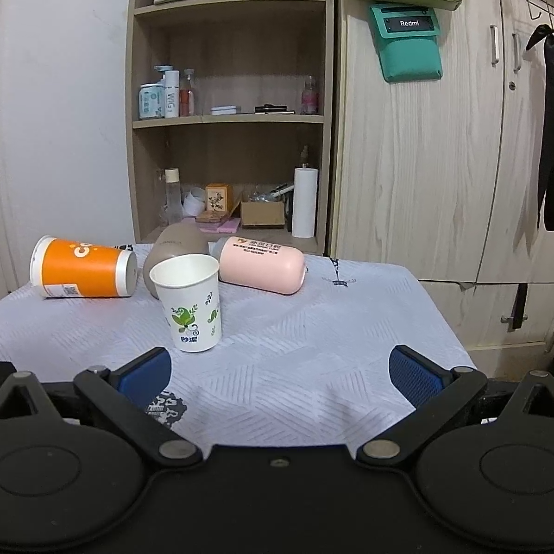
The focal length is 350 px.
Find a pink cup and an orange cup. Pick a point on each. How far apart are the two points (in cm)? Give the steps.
Pink cup: at (261, 264), depth ≈ 43.3 cm
Orange cup: at (83, 267), depth ≈ 38.8 cm
Gap across the image ≈ 22.7 cm
Depth gap = 43.3 - 38.8 = 4.5 cm
Distance = √(gap across the image² + depth gap²) = √(22.7² + 4.5²) = 23.1 cm
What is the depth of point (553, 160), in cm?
55.4
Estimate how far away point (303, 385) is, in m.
0.292
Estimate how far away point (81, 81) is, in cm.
100.5
